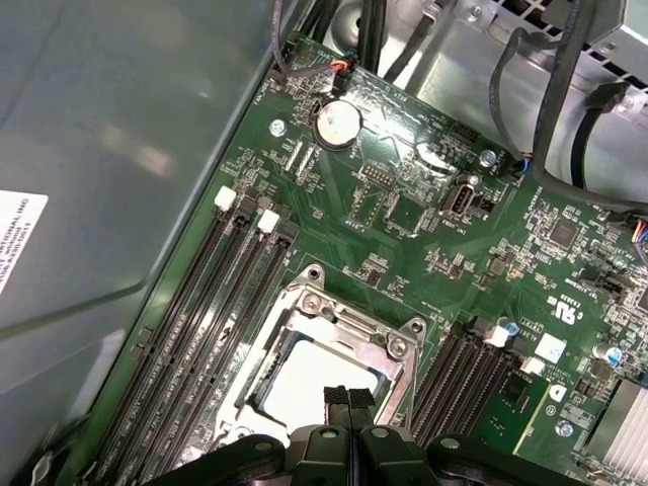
(1) Compute the depth of pixel (556, 458) in camera coordinates.
A: 50 millimeters
B: 100 millimeters
C: 201 millimeters
Solution: C
(2) Compute the depth of pixel (228, 470) in camera coordinates.
A: 153 millimeters
B: 90 millimeters
Solution: B
(3) Compute the depth of pixel (15, 70) in camera coordinates.
A: 32 millimeters
B: 117 millimeters
C: 61 millimeters
Solution: C
